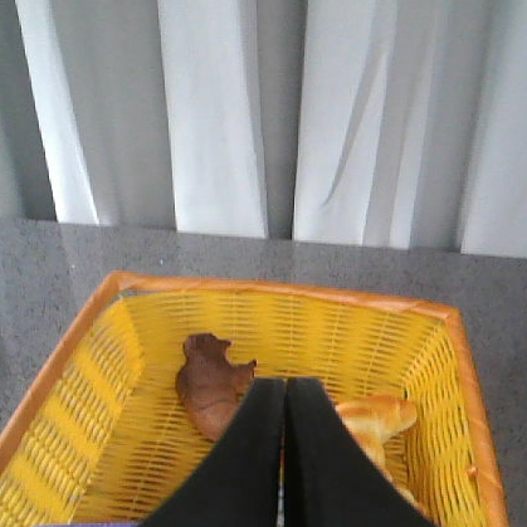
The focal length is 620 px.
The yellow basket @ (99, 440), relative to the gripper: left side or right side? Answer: Left, judging by the image.
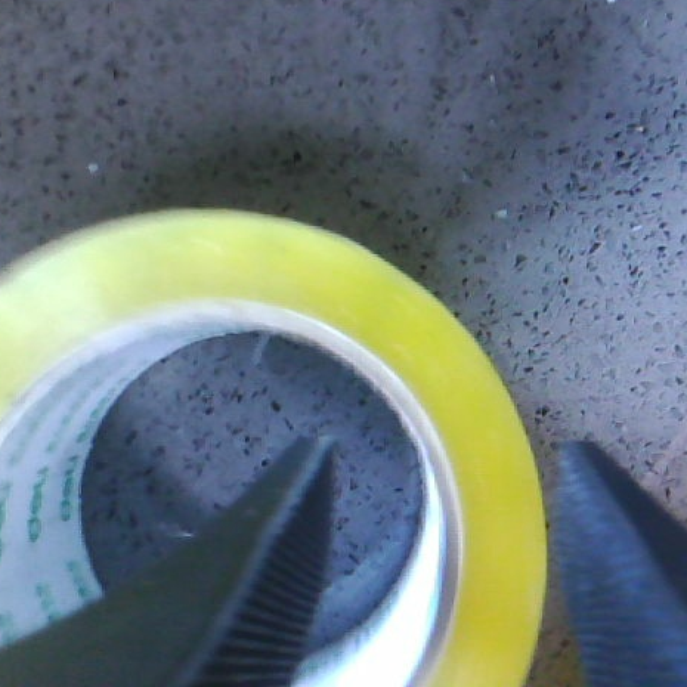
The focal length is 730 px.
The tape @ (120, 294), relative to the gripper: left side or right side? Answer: Left, judging by the image.
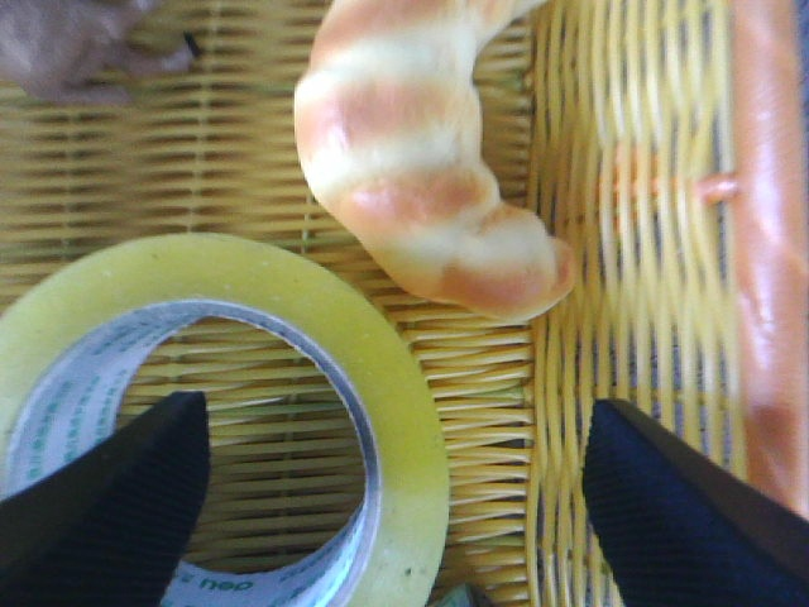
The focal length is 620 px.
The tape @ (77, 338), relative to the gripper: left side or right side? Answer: Left, judging by the image.
